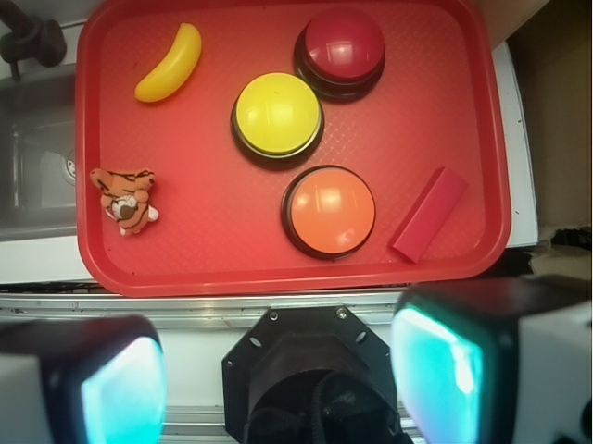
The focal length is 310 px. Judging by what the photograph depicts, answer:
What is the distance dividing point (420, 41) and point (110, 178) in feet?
1.126

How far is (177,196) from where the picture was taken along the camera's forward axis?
298mm

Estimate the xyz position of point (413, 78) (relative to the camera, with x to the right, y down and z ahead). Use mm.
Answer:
(137, -155, 309)

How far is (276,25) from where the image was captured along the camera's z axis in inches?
12.06

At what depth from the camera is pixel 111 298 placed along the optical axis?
301 millimetres

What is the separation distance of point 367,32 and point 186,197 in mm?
230

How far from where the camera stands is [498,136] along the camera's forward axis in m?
0.296

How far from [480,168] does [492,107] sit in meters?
0.063

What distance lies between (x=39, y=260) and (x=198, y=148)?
8.05 inches

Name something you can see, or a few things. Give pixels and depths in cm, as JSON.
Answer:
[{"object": "small glossy yellow toy banana", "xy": [169, 62], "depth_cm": 28.6}, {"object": "red button", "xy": [343, 47], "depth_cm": 27.1}, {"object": "red block", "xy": [428, 213], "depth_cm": 29.4}, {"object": "orange button", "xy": [331, 211], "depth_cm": 26.9}, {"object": "plush tiger", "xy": [125, 198], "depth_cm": 27.6}, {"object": "yellow button", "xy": [276, 115], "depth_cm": 27.1}]

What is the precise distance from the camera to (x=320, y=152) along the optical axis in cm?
30.1

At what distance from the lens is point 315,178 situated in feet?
0.888

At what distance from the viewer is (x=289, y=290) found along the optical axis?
0.295 m

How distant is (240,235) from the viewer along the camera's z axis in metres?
0.298

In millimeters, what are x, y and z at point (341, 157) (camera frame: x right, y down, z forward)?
(59, -68, 302)
